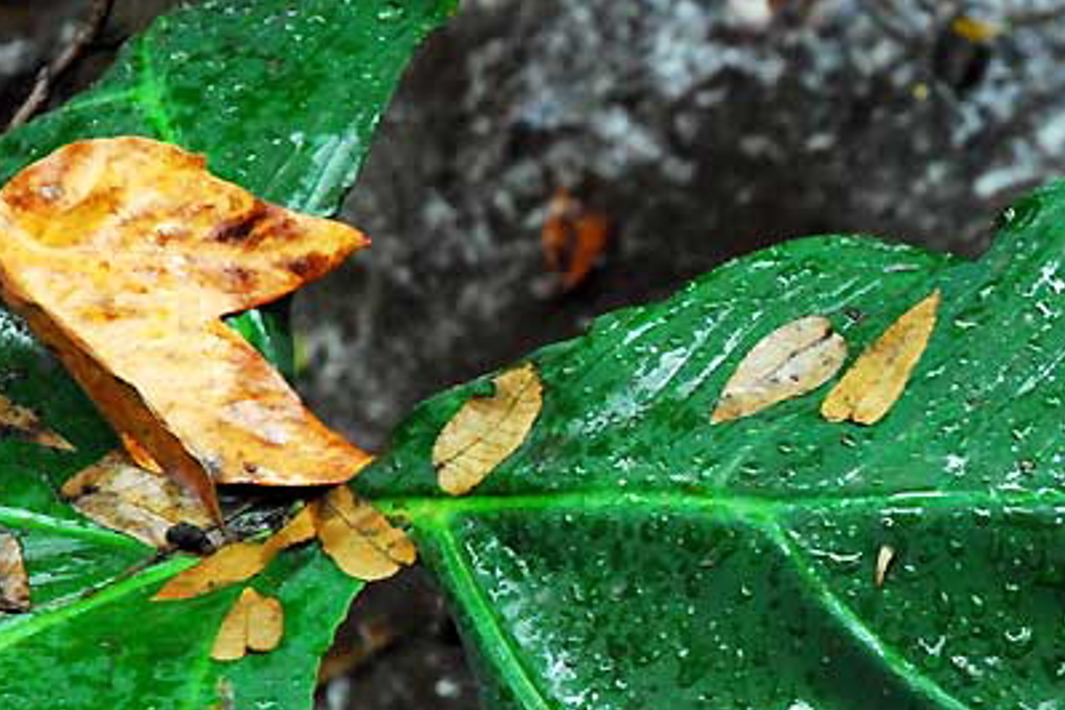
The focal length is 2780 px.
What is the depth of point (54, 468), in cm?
74.5
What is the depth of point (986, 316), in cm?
67.2
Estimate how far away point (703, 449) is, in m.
0.68
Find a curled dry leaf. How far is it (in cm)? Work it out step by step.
Position in the image: (164, 302)
Edge pixels: (36, 164), (334, 479)
Span in pixels = √((334 − 36)² + (479 − 164)²) = 434 px
Physical span ≈ 11.5 cm
Depth = focal length × physical span / span in pixels = 2780 × 11.5 / 434 = 73.7 cm
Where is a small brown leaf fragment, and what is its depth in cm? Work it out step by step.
Position in the image: (238, 561)
Edge pixels: (153, 599), (316, 521)
Span in pixels = √((316 − 153)² + (599 − 521)²) = 181 px
Physical span ≈ 4.7 cm
Depth = focal length × physical span / span in pixels = 2780 × 4.7 / 181 = 72.2 cm
